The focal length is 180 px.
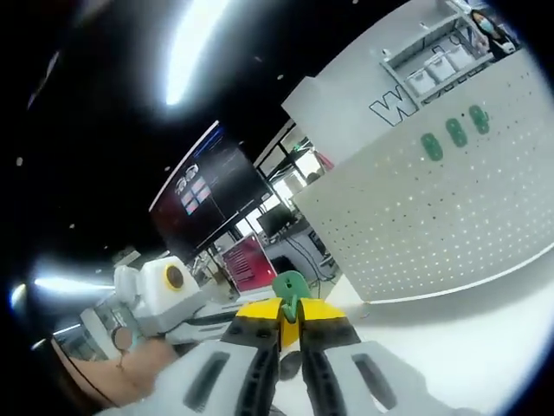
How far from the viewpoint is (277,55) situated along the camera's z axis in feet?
5.521

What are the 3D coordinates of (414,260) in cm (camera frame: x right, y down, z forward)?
(25.9, 9.8, 30.5)

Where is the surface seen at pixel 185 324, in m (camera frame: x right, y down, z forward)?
(-0.093, 0.101, 0.123)

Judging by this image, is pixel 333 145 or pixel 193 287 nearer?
pixel 193 287

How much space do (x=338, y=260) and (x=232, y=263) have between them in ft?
1.889

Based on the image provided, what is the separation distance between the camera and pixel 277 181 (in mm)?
4771

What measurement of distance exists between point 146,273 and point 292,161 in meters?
4.283

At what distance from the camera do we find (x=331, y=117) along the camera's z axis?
8.156 feet

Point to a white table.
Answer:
(493,338)

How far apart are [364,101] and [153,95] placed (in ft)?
8.803

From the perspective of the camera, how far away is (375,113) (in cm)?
214.5

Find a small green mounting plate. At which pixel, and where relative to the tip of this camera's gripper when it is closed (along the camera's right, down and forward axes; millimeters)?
[290,287], offset (-10, 4, 11)

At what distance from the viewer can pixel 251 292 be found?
0.796 meters

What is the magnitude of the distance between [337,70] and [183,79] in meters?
2.156

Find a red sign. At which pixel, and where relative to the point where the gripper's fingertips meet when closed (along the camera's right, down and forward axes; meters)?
(247,260), offset (-0.190, 0.149, 0.632)

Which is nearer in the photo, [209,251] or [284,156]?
[209,251]

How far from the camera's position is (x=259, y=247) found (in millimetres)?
691

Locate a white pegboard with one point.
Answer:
[450, 217]

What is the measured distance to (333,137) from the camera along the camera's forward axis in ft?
8.557

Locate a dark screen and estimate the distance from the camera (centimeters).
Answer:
(216, 186), 62.4 centimeters

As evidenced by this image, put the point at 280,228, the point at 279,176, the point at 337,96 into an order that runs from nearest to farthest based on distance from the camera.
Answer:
the point at 337,96
the point at 280,228
the point at 279,176

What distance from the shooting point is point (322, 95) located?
2.401m
